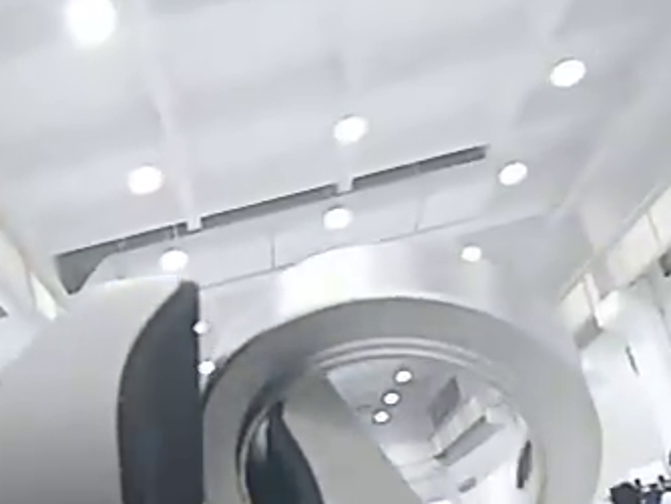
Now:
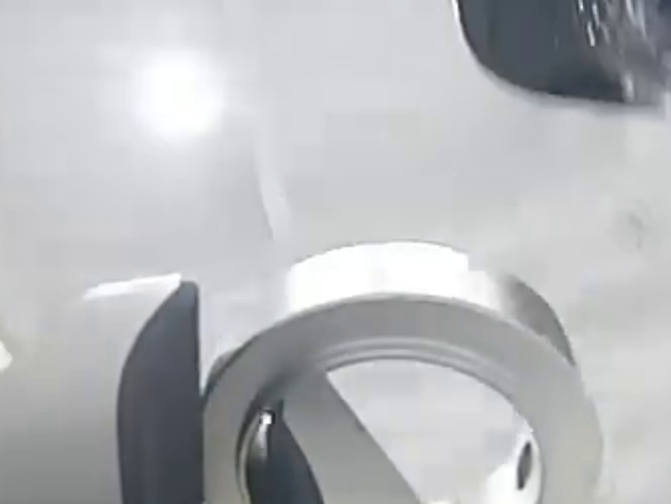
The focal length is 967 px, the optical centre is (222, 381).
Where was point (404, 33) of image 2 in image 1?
out of view
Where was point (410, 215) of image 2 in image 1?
out of view
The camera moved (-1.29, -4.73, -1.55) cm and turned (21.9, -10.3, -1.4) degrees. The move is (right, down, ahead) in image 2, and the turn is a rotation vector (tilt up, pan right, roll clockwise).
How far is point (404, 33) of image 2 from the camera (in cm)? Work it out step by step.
Match in image 1: out of view, so can't triangulate
Estimated depth ≈ 719.7 cm
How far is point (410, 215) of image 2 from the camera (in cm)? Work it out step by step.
Match in image 1: out of view, so can't triangulate
Estimated depth ≈ 831.9 cm
